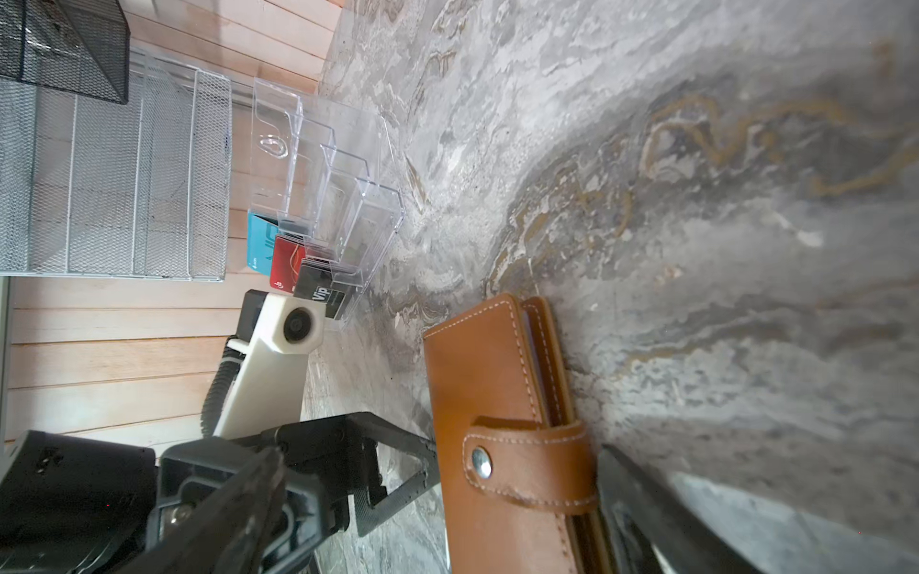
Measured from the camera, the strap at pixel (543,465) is 9.2 cm away.
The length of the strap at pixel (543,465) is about 4.3 cm.
